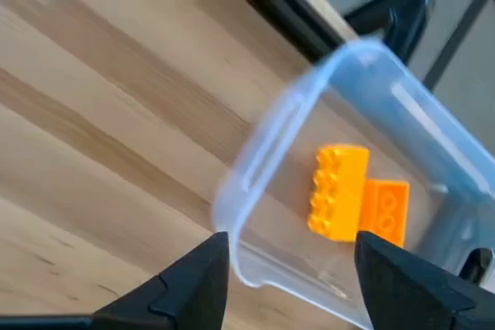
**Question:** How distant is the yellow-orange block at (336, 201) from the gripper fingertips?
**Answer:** The fingertips are 125 mm from the yellow-orange block at (336, 201).

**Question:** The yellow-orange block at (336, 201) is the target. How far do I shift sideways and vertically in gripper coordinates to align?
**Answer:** The sideways and vertical offset from the gripper's axis to the yellow-orange block at (336, 201) is 37 mm to the right and 32 mm down.

